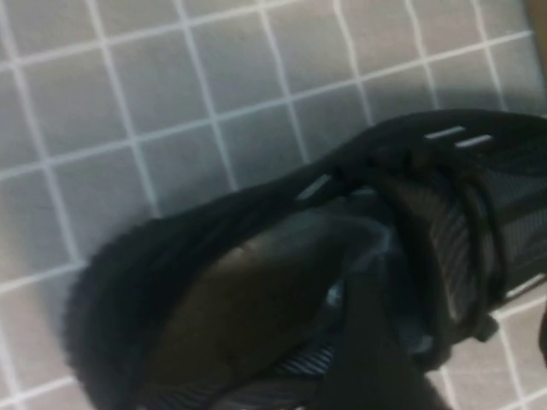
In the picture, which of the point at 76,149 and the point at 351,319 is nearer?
the point at 351,319

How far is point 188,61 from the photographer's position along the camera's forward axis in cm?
24.9

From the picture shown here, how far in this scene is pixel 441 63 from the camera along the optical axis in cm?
28.0

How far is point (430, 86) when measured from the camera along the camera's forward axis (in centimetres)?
27.7

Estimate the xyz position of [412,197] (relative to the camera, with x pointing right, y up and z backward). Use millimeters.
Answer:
(53, 5, -188)

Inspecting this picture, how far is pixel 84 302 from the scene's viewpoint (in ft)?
0.756

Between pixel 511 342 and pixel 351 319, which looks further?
pixel 511 342

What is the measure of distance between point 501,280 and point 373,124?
0.102 metres

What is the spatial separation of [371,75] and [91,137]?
0.144 metres

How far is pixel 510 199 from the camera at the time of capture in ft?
0.706

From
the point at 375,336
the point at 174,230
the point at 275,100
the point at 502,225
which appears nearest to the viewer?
the point at 375,336

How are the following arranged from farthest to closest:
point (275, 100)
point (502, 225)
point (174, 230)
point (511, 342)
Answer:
point (511, 342)
point (275, 100)
point (174, 230)
point (502, 225)

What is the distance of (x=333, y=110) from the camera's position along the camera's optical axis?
0.868 feet

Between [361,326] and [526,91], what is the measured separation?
269 millimetres

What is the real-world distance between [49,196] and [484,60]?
0.775ft

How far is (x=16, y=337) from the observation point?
225 mm

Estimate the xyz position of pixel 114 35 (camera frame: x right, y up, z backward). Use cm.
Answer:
(-7.1, 8.2, -24.2)

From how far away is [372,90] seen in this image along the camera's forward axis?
27.0cm

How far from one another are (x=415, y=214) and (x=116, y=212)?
0.134 metres

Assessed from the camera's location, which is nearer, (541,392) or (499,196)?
(499,196)

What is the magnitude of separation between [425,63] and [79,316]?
215 millimetres

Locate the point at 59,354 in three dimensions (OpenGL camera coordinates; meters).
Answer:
(-0.091, -0.063, -0.229)

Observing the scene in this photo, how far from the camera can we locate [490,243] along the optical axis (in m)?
0.207
